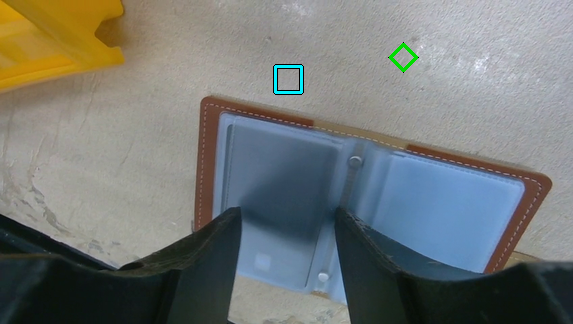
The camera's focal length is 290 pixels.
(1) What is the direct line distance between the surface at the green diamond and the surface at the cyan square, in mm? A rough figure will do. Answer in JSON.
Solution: {"value_mm": 51}
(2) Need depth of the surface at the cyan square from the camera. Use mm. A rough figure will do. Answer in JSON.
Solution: {"value_mm": 136}
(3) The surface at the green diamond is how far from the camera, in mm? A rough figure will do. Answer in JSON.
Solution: {"value_mm": 122}
